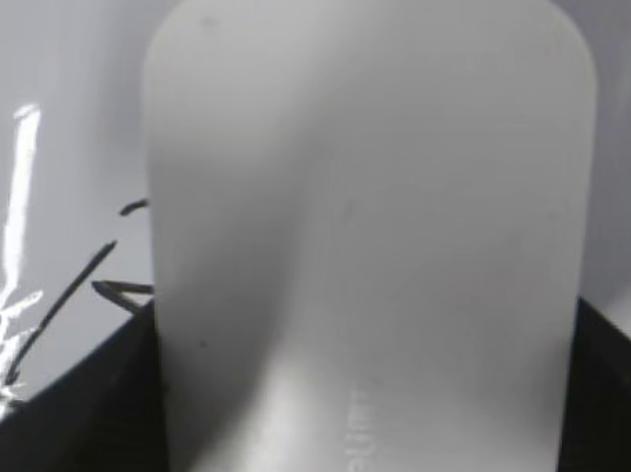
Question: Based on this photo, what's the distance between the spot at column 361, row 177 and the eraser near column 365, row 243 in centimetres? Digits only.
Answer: 1.0

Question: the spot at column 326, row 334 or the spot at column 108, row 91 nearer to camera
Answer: spot at column 326, row 334

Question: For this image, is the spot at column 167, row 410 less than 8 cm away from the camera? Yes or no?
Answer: No

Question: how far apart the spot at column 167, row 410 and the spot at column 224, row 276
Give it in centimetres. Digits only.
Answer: 2.3

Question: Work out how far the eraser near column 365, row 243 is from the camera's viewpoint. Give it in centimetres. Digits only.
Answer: 9.7

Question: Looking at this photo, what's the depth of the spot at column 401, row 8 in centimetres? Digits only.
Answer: 8.6

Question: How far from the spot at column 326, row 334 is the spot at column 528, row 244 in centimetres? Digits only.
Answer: 3.2

